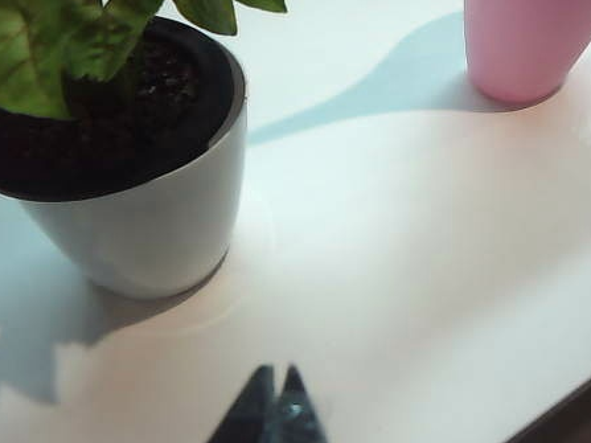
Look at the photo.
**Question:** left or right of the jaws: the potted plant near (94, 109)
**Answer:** Left.

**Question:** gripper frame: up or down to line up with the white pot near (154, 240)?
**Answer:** Down.

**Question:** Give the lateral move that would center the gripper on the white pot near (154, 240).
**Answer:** Left: 84 millimetres.

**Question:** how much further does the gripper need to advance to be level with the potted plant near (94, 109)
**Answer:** 197 millimetres.

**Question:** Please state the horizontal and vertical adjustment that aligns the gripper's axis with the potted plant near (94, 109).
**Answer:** Left: 109 millimetres, then down: 44 millimetres.

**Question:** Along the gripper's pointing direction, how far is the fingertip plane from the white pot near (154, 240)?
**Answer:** 175 millimetres.

